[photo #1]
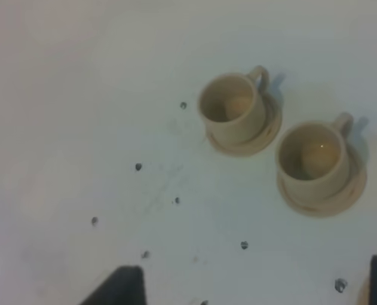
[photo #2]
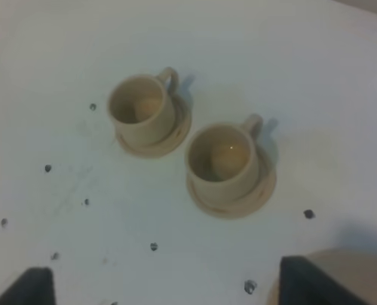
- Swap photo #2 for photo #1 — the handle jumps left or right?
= right
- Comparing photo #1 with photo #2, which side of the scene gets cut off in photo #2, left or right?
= left
